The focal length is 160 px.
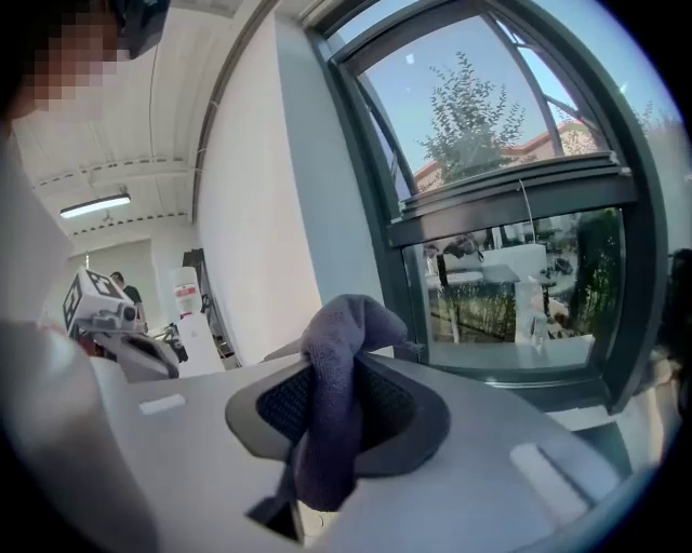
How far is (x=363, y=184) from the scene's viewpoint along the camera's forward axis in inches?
17.58

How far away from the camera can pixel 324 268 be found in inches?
12.87

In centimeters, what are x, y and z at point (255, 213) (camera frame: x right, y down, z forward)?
(-27.5, -19.0, 46.3)

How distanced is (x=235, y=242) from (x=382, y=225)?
0.672m

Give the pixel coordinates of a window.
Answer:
(509,216)

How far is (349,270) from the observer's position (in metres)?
0.382

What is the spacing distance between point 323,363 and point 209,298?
2.609m

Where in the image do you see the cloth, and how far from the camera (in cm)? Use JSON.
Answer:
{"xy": [334, 402], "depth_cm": 8.4}

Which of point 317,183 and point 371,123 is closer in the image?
point 317,183

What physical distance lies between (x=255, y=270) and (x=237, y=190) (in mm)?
368

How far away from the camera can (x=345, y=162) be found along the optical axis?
1.382 ft

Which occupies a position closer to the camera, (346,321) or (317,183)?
(346,321)

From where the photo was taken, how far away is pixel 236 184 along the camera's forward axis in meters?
0.582

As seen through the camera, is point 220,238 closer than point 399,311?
No

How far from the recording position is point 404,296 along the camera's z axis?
53.5 centimetres

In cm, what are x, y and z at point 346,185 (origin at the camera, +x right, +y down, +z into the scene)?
(1.0, -24.0, 41.1)

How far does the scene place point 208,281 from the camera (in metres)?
2.284

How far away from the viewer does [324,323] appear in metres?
0.101

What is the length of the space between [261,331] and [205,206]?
1.741m
